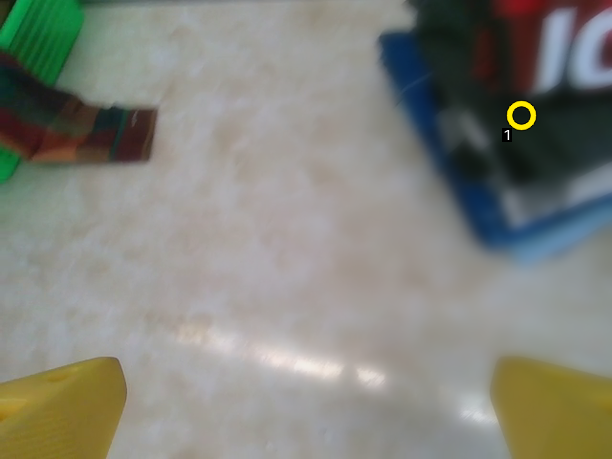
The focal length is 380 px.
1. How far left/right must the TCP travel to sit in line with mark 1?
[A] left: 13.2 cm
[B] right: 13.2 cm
[B]
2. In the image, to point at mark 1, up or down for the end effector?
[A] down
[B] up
[B]
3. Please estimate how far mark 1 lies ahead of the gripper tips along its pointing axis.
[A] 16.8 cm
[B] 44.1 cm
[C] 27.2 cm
[A]
